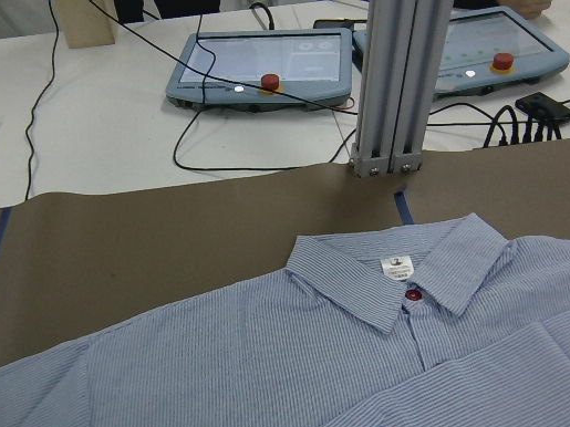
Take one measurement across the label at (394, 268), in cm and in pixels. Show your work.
True span ≈ 2.7 cm
Edge pixels: (383, 270), (413, 267)
Span in pixels = √((413 − 383)² + (270 − 267)²) = 30 px
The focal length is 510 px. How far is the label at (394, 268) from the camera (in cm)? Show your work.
Distance from the camera = focal length × true span ÷ span in pixels = 510 × 2.7 ÷ 30 = 45.9 cm
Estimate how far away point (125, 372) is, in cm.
39.3
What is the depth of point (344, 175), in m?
0.53
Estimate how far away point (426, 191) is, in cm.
50.7
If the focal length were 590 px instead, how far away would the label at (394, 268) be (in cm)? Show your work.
Distance from the camera = focal length × true span ÷ span in pixels = 590 × 2.7 ÷ 30 = 53.1 cm
